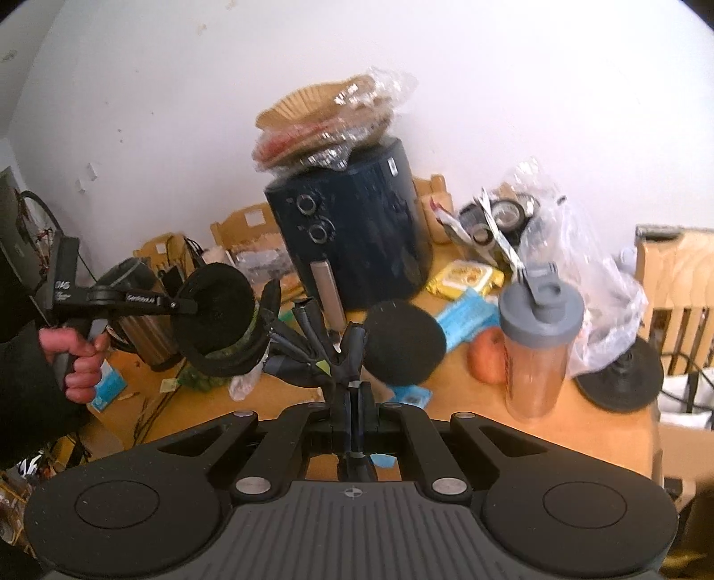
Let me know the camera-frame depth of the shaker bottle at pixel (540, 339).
10.3 inches

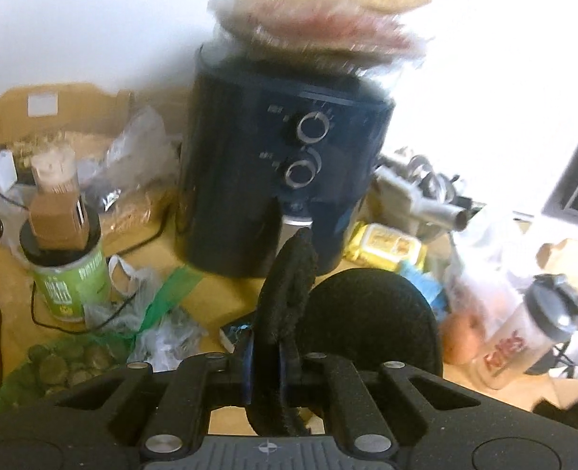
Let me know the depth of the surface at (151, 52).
22.9 inches

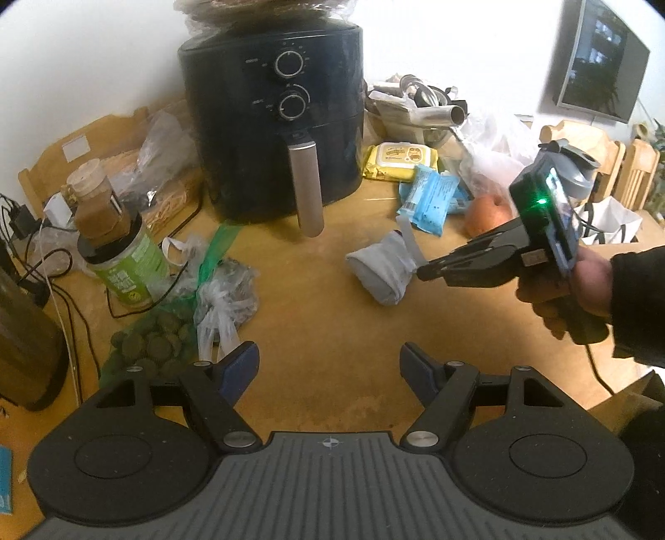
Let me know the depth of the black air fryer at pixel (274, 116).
12.4 inches

